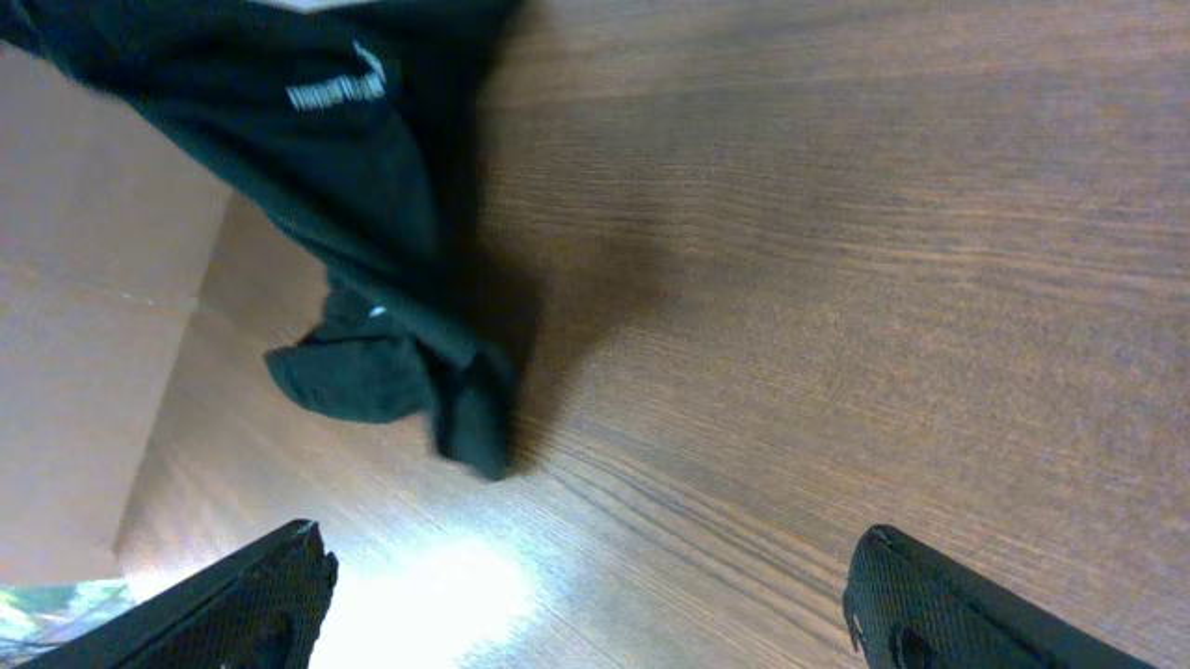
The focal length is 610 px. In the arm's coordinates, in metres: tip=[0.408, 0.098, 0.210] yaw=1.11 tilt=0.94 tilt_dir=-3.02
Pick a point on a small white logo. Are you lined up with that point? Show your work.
Small white logo: at (311, 95)
Where the gripper would land if it went straight down: (893, 540)
Error right in the picture ≈ -0.237 m
Error up in the picture ≈ 0.236 m
Picture right, in the arm's axes = (cos(yaw), sin(yaw)) = (cos(1.11), sin(1.11)) = (0.445, 0.896)
Picture up, in the arm's axes = (-sin(yaw), cos(yaw)) = (-0.896, 0.445)
Move = error right · picture right + error up · picture up = -0.237 · (0.445, 0.896) + 0.236 · (-0.896, 0.445) = (-0.317, -0.107) m
New position = tip + move = (0.408, 0.098) + (-0.317, -0.107) = (0.091, -0.009) m
Distance to move = √((-0.317)² + (-0.107)²) = 0.335 m
Lined up (within 0.02 m)? 0.335 ≥ 0.02, so no
